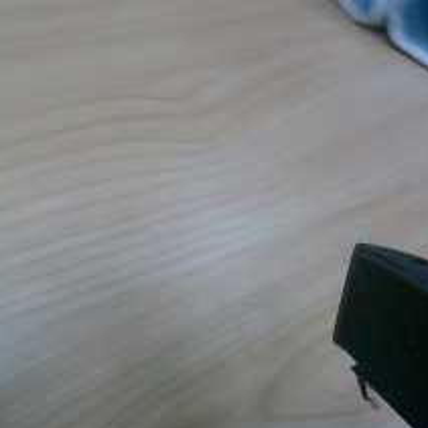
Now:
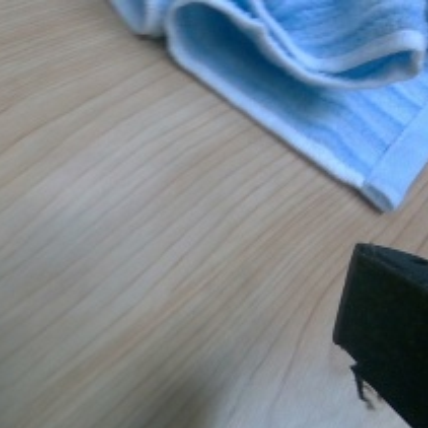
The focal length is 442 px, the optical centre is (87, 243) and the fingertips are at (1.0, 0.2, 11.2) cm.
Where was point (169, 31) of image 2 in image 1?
[391, 18]
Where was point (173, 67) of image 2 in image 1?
[389, 48]
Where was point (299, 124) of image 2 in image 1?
out of view
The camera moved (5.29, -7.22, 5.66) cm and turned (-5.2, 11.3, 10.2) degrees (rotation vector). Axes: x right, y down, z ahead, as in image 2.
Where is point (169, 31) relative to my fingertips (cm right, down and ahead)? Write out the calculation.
In image 1: (391, 18)
Lens distortion: small
With the camera's turn undone = (391, 18) rotated by (5.2, -11.3, -10.2) degrees = (245, -51)
Disparity in y = -51 - 31 = -82 px
Pixels from centre = -51 - 243 = -294 px
Depth = (focal length * move down - pixels from centre * move ahead) / disparity = (442 * (-7.22) - (-294) * 5.66) / (-82) = (-3191.24 - (-1664.04)) / (-82) = -1527.2 / (-82) = 18.6 cm
Right of the camera = (x - centre x) * depth / focal length = (169 - 87) * 18.6 / 442 = 3.5 cm
Down from the camera = (y - centre y) * depth / focal length = (31 - 243) * 18.6 / 442 = -8.9 cm
Offset = (right, down, depth) - fingertips = (3.5, -8.9, 18.6) - (1.0, 0.2, 11.2) = (2.5, -9.1, 7.4) cm
Between the fingers? no
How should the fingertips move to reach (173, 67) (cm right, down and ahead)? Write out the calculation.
In image 1: (389, 48)
Lens distortion: small
With the camera's turn undone = (389, 48) rotated by (5.2, -11.3, -10.2) degrees = (247, -21)
Disparity in y = -21 - 67 = -88 px
Pixels from centre = -21 - 243 = -264 px
Depth = (focal length * move down - pixels from centre * move ahead) / disparity = (442 * (-7.22) - (-264) * 5.66) / (-88) = (-3191.24 - (-1494.24)) / (-88) = -1697 / (-88) = 19.3 cm
Right of the camera = (x - centre x) * depth / focal length = (173 - 87) * 19.3 / 442 = 3.8 cm
Down from the camera = (y - centre y) * depth / focal length = (67 - 243) * 19.3 / 442 = -7.7 cm
Offset = (right, down, depth) - fingertips = (3.8, -7.7, 19.3) - (1.0, 0.2, 11.2) = (2.8, -7.9, 8.1) cm
Between the fingers? no
